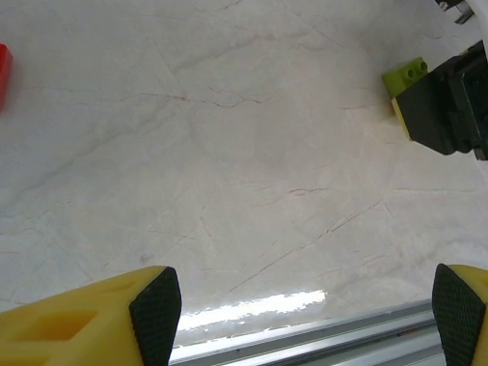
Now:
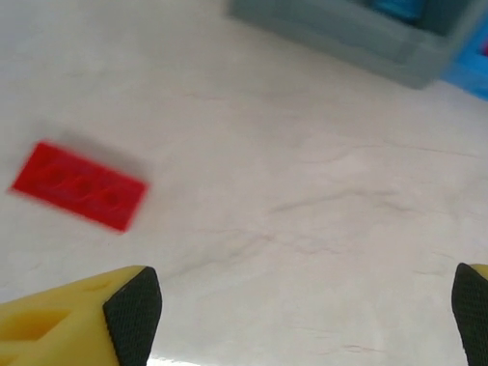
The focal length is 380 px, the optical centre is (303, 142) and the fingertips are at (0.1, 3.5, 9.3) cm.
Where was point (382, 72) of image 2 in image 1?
out of view
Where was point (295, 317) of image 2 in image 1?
[232, 173]
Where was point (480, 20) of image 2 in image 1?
out of view
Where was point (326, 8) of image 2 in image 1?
out of view
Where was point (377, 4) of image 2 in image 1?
out of view
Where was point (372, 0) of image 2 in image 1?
out of view
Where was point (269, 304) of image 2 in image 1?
[200, 166]
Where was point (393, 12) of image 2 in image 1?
out of view
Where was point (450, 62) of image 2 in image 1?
out of view
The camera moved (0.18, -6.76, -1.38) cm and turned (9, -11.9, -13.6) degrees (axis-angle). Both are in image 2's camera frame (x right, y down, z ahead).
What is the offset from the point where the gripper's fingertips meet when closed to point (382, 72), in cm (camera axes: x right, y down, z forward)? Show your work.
In image 1: out of view, so can't triangulate
Depth by eye ≈ 26.9 cm
Right of the camera = (x - centre x) × depth / focal length = (382 - 303) × 26.9 / 380 = 5.6 cm
Down from the camera = (y - centre y) × depth / focal length = (72 - 142) × 26.9 / 380 = -5.0 cm
From the fingertips = (right, down, depth) - fingertips = (5.6, -5.0, 26.9) - (0.1, 3.5, 9.3) = (5.5, -8.5, 17.6) cm
Between the fingers? no
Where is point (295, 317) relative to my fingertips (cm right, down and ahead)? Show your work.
In image 1: (232, 173)
Lens distortion: small
Without the rotation = (232, 173) rotated by (-9, 11.9, 13.6) degrees = (298, 224)
Disparity in y = 224 - 317 = -93 px
Pixels from centre = 224 - 142 = 82 px
Depth = (focal length × move down - pixels from centre × move ahead) / disparity = (380 × (-6.76) - 82 × (-1.38)) / (-93) = (-2568.8 - (-113.16)) / (-93) = -2455.64 / (-93) = 26.4 cm
Right of the camera = (x - centre x) × depth / focal length = (295 - 303) × 26.4 / 380 = -0.6 cm
Down from the camera = (y - centre y) × depth / focal length = (317 - 142) × 26.4 / 380 = 12.2 cm
From the fingertips = (right, down, depth) - fingertips = (-0.6, 12.2, 26.4) - (0.1, 3.5, 9.3) = (-0.7, 8.7, 17.1) cm
Between the fingers? no
